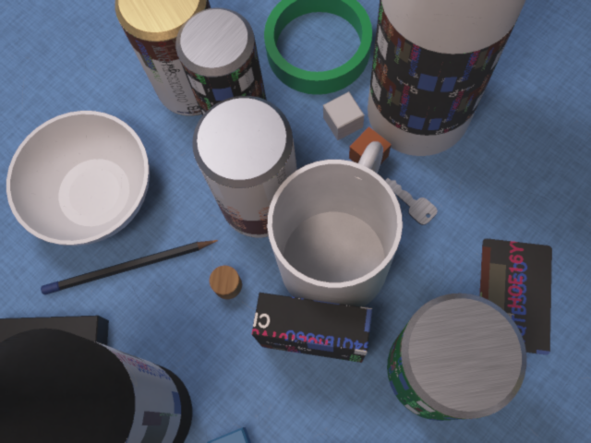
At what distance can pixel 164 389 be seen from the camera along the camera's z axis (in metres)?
0.415

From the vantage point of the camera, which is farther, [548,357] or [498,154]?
[498,154]

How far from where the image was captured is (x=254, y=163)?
16.25 inches

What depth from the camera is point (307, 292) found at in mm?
437

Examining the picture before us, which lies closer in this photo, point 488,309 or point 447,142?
point 488,309

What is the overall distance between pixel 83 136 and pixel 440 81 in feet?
0.974

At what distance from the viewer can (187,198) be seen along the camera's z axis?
53.9cm

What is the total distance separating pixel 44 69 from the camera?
0.584 metres

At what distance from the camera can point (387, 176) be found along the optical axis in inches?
21.08

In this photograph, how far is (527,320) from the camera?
0.493m

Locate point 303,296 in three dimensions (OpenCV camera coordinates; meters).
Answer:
(0.006, 0.054, 0.465)

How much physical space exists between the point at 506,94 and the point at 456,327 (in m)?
0.254

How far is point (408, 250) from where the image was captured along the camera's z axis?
1.691 feet

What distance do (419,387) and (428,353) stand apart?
2.0 cm

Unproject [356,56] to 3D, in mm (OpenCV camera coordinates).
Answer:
(52, -139, 544)

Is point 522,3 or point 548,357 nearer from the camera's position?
point 522,3

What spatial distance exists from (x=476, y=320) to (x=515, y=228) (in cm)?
15.6
